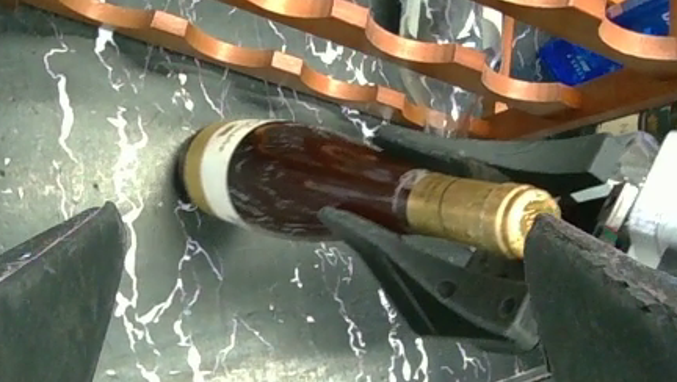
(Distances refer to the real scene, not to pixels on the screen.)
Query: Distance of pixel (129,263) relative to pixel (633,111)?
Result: approx. 38.3 cm
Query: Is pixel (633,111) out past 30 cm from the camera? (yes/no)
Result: yes
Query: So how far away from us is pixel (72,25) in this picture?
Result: approx. 50.2 cm
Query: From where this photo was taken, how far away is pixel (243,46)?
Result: approx. 53.6 cm
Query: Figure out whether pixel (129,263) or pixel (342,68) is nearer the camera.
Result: pixel (129,263)
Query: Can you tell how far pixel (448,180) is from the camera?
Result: approx. 30.9 cm
